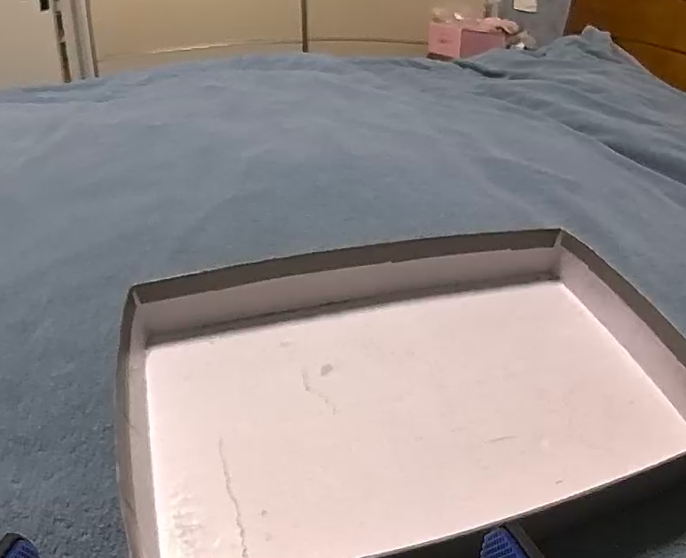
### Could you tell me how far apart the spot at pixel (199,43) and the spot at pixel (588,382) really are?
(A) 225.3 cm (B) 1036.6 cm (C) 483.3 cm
A

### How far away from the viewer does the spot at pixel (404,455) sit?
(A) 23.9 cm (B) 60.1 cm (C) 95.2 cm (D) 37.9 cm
A

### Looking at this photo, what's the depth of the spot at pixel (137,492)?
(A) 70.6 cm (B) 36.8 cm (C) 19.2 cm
C

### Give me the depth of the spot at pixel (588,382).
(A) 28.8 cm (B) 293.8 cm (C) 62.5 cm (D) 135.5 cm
A

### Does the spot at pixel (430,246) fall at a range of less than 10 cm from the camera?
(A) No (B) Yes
A

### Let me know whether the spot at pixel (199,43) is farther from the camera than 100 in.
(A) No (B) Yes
A

